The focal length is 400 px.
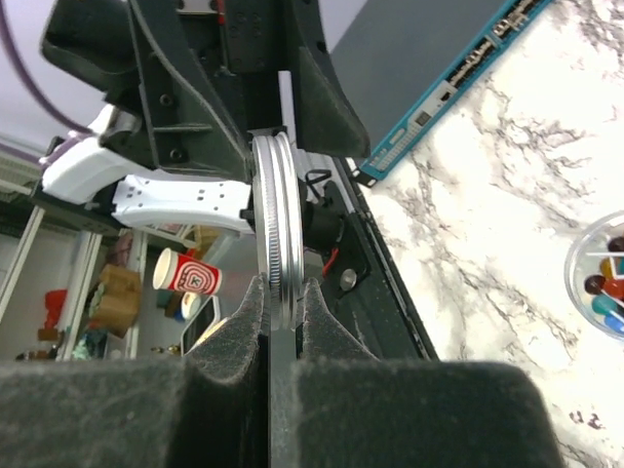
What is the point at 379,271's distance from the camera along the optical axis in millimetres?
506

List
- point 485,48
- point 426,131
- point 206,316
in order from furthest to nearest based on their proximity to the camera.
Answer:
1. point 206,316
2. point 426,131
3. point 485,48

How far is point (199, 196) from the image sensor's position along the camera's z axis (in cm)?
52.2

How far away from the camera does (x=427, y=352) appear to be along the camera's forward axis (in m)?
0.414

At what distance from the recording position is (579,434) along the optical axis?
289 millimetres

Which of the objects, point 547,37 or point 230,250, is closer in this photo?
point 547,37

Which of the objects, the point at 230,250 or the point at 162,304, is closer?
the point at 230,250

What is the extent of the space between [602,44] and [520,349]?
0.930ft

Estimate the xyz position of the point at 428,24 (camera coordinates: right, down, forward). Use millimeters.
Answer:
(148, -267, 509)

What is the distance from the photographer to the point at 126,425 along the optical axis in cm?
3.1

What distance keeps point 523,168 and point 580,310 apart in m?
0.163

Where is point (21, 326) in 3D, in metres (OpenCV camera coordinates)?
(-1.580, 0.505, 2.146)

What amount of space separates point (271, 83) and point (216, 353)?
0.226 meters

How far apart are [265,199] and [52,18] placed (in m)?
0.219

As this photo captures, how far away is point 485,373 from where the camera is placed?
0.111ft

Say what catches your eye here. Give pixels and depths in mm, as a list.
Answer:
- paper cup (191, 278): 851 mm
- metal lid (278, 216): 137 mm

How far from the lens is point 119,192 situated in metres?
0.537

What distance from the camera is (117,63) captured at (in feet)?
0.899
